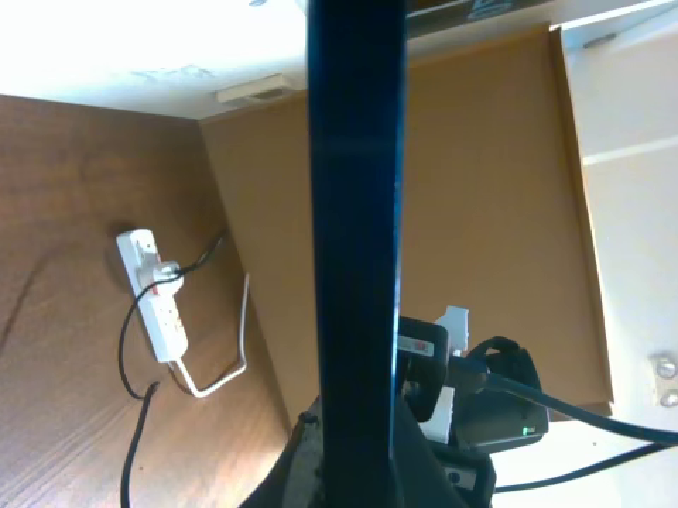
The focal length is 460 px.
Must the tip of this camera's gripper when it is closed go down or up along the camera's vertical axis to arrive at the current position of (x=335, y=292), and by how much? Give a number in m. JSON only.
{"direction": "up", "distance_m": 0.029}

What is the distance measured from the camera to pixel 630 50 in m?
1.876

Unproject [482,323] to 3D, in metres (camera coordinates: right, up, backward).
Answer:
(0.322, -0.157, -1.007)

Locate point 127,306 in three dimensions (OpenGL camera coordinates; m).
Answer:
(-0.305, -0.077, -0.688)

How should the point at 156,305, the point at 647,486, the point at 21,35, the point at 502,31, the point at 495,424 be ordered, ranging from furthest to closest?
the point at 647,486 > the point at 502,31 > the point at 156,305 > the point at 21,35 > the point at 495,424

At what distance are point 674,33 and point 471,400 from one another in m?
2.302

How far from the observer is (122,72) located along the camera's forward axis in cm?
57.7

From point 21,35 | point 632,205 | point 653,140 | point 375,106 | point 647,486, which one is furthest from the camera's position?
point 647,486

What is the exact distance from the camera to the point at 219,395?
2.875 ft

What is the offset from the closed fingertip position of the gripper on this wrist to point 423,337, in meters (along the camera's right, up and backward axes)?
(0.032, -0.004, -0.109)

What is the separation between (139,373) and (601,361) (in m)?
0.918

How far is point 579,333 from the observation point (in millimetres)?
971

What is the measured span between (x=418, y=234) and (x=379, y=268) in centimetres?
95.6

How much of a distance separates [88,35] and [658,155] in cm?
264.4

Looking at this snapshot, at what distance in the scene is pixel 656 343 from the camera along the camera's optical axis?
252.0cm

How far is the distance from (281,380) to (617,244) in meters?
2.113

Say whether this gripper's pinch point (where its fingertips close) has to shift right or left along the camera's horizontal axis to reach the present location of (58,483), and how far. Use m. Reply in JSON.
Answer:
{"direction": "left", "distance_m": 0.307}

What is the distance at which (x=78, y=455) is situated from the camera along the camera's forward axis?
1.789 feet

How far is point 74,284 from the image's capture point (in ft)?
1.964

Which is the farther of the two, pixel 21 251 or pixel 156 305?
pixel 156 305

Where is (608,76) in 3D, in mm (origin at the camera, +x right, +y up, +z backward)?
(1181, 779, -1917)

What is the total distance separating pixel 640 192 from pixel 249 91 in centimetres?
232.3

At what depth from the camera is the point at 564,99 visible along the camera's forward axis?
0.883 metres

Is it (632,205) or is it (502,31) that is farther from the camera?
(632,205)

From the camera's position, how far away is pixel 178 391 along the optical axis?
0.759 meters

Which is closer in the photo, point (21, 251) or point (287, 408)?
point (21, 251)

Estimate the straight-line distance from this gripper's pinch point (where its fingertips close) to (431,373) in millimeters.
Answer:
115
